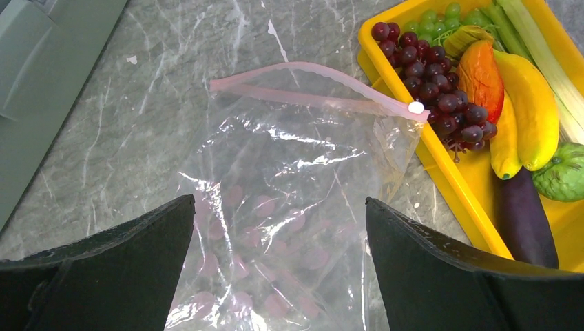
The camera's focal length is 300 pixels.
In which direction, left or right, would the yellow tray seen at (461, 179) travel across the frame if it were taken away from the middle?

right

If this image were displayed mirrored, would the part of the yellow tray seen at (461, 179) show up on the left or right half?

left

